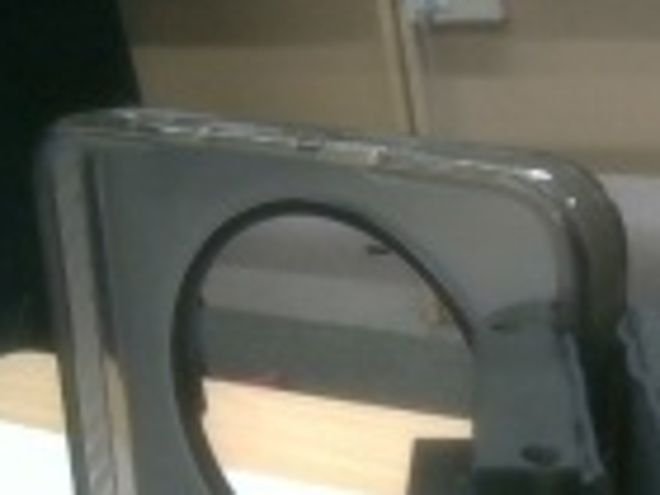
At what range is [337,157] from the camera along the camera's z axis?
0.143 metres

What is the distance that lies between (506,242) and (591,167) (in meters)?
1.656

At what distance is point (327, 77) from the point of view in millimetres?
1877

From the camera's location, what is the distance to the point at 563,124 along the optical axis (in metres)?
1.706

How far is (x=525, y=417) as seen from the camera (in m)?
0.084

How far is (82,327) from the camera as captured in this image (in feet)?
0.586

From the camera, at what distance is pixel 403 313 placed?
2074 mm

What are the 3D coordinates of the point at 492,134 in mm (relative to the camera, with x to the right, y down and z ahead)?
(288, -196, 1783)

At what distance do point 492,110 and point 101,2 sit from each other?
0.665 meters

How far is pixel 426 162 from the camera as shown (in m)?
0.131

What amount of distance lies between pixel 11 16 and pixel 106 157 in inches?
55.35

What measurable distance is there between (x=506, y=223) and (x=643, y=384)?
0.130ft

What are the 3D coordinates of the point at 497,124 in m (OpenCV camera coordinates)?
(0.294, -0.211, 1.769)

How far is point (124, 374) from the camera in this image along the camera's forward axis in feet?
0.589

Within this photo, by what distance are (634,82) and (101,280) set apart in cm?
155.2

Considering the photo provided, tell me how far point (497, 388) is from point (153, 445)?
0.341 ft

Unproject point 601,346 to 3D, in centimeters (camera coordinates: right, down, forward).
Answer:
(3.2, 1.2, 11.8)

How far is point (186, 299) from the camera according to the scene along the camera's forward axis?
173 mm
